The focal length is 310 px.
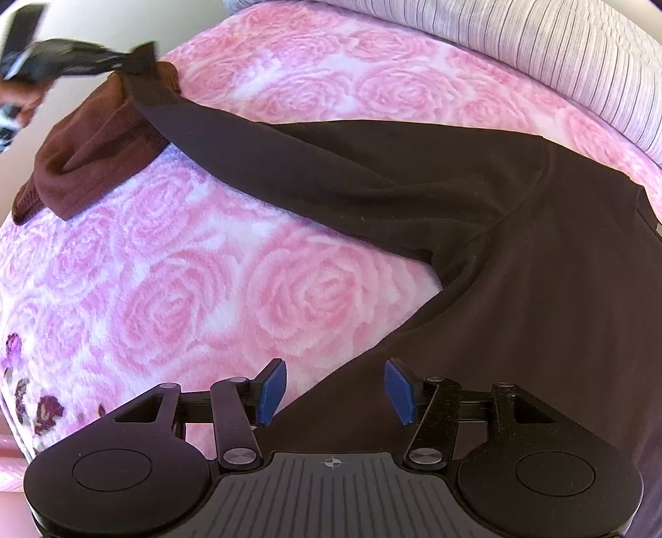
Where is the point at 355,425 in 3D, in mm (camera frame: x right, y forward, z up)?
(16, 185, -98)

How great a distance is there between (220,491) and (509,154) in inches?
13.07

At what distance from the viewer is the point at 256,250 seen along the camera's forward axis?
25.4 cm

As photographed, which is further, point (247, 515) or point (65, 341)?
point (65, 341)

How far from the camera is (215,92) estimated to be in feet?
1.181

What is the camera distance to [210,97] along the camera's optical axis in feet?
1.167

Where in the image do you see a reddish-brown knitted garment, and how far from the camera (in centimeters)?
(92, 156), 28.6 centimeters

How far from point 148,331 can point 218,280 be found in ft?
0.248

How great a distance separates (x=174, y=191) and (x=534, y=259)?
13.18 inches

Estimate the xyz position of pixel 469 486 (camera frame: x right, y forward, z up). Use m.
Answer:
(0.026, 0.045, -0.039)

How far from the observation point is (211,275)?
0.248 meters

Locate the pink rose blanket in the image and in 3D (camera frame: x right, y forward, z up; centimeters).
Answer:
(185,293), at (-12.0, 24.4, -1.9)

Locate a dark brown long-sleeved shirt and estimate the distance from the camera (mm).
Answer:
(523, 271), 216 mm

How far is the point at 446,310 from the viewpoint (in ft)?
0.684

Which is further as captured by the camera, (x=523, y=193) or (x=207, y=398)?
(x=523, y=193)

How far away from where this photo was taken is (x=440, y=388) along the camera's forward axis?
0.087 meters

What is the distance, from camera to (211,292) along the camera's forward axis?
24.2 cm

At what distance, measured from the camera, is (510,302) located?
20.7 centimetres

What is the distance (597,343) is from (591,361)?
0.68 inches
